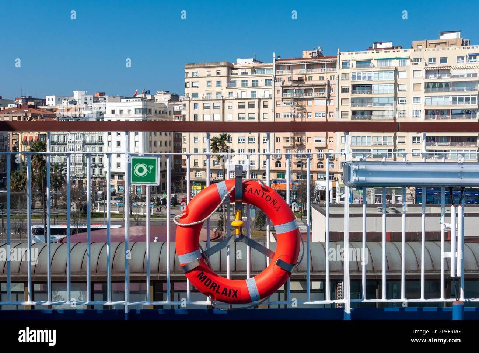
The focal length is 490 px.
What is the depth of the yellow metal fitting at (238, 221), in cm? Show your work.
Endpoints: (237, 210), (237, 235)
Physical size: about 16.0 cm
Apparent size = 235 - 210 = 25 px
Depth = focal length * physical size / apparent size = 490 * 16.0 / 25 = 313.6 cm
